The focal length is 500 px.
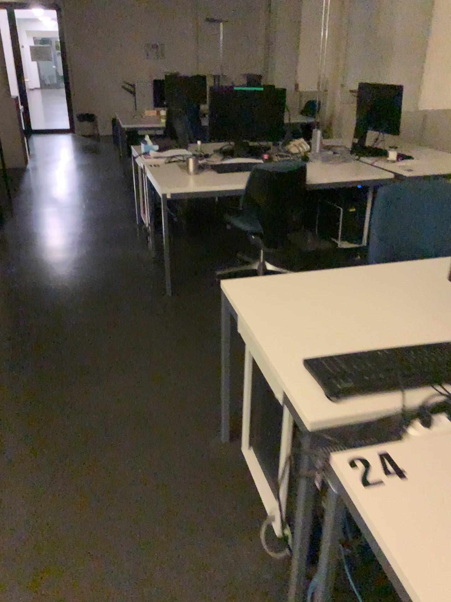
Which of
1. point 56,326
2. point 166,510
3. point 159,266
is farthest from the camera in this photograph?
point 159,266

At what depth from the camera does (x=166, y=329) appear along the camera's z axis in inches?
117

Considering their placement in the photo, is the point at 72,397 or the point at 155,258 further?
the point at 155,258

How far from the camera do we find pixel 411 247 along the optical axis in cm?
204

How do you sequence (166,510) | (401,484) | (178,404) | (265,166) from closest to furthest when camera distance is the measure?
(401,484) → (166,510) → (178,404) → (265,166)

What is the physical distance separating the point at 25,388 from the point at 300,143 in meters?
2.78

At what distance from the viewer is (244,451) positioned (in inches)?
69.3

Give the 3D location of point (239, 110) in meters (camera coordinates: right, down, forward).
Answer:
(0.11, -1.30, 3.58)

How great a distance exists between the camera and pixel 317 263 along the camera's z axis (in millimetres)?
3801

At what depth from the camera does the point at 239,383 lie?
2498 millimetres

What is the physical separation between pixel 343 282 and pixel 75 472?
1.24 meters

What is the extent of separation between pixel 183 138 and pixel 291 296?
11.4 feet

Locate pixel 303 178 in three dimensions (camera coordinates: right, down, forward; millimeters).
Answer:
(571, -841, 3670)

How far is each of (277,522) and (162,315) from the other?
5.71 feet

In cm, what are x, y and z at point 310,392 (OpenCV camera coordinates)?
(20, 23, 119)

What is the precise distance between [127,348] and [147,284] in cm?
86

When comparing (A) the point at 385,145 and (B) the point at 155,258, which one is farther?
(A) the point at 385,145

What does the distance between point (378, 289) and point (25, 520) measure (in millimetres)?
1448

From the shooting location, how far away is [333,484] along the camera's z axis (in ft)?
3.38

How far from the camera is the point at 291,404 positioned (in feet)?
3.85

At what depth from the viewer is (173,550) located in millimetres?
1631

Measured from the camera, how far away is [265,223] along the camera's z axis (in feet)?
10.6

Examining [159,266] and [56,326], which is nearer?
[56,326]
